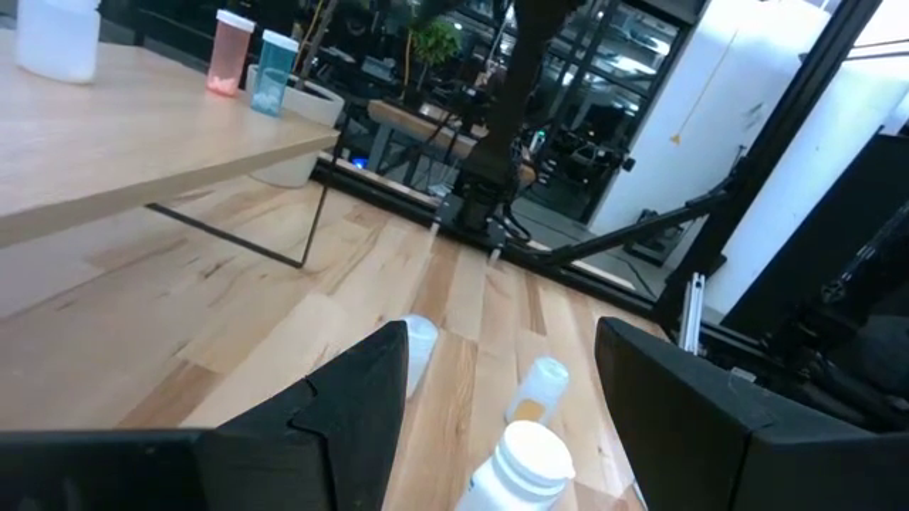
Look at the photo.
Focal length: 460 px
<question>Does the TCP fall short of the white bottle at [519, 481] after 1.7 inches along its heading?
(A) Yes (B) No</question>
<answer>A</answer>
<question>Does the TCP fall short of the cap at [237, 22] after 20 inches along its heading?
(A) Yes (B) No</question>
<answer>B</answer>
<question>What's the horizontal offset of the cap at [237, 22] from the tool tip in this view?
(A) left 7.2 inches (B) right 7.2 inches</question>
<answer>A</answer>
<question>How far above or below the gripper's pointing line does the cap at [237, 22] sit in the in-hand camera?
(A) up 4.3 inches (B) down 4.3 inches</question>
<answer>A</answer>
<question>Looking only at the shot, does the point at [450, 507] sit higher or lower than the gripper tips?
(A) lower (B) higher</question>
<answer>A</answer>
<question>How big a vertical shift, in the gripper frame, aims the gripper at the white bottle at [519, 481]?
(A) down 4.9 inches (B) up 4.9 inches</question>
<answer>A</answer>
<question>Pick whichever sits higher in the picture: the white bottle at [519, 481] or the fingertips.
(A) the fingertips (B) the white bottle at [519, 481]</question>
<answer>A</answer>
